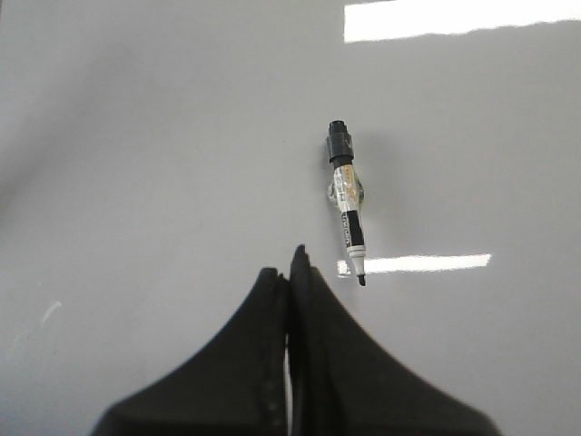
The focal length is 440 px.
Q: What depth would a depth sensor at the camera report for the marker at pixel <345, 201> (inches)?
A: The marker at pixel <345, 201> sits about 14.0 inches away.
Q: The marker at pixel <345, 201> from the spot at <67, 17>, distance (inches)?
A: 12.9 inches
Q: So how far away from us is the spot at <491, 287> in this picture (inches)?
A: 14.0 inches from the camera.
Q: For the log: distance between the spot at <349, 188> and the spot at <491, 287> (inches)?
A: About 5.4 inches apart.
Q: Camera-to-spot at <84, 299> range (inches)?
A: Maybe 14.6 inches.
